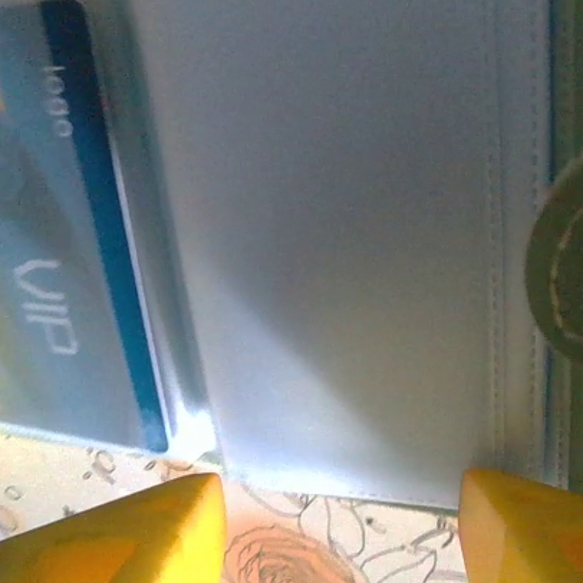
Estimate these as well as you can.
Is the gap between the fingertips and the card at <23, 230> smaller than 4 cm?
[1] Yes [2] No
2

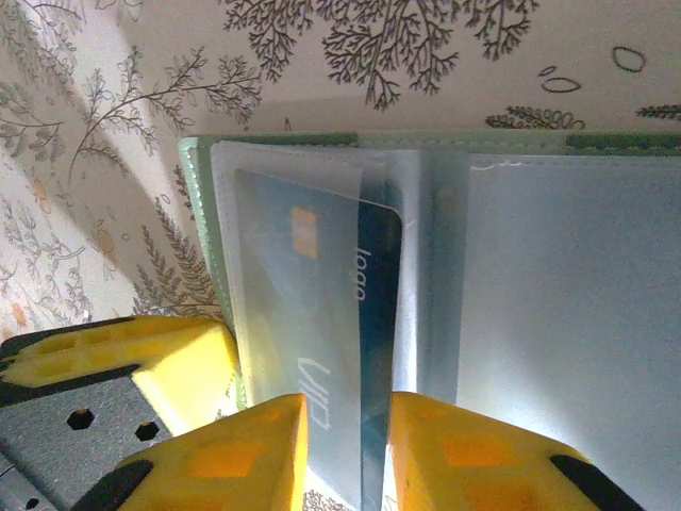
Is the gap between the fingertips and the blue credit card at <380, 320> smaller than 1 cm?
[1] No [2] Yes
1

